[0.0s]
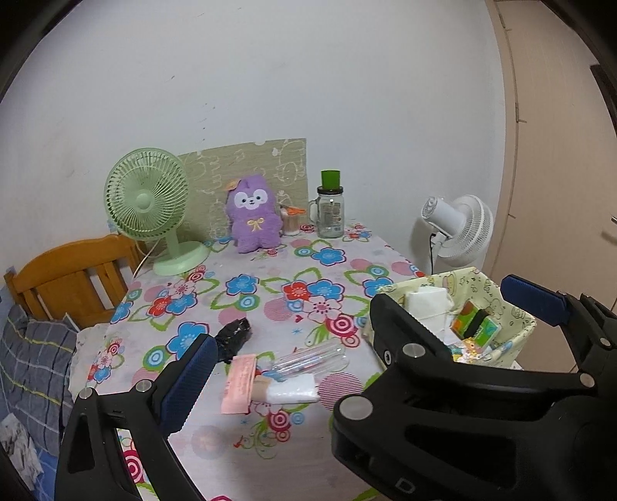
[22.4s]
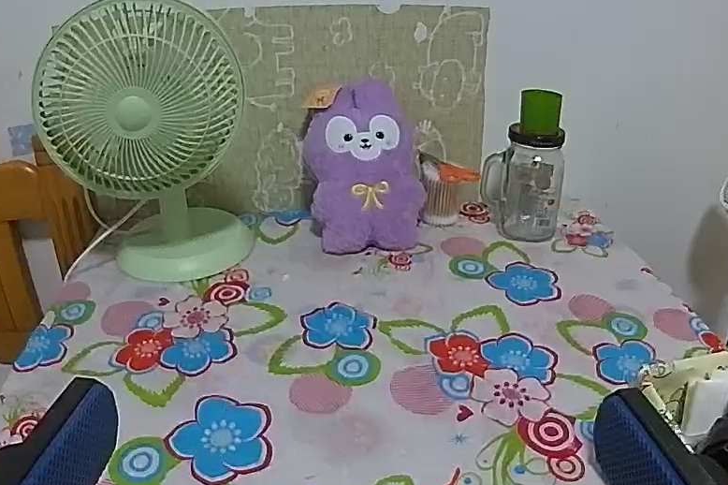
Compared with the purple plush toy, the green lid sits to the right in the photo.
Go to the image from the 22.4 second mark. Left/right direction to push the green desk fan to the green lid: right.
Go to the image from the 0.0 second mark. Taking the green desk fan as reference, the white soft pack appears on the right side in the photo.
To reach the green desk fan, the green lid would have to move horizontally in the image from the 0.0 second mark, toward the left.
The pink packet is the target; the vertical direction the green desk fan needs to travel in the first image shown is down.
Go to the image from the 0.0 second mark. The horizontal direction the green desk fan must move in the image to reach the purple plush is right.
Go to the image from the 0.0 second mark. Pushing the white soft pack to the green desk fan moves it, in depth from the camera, farther
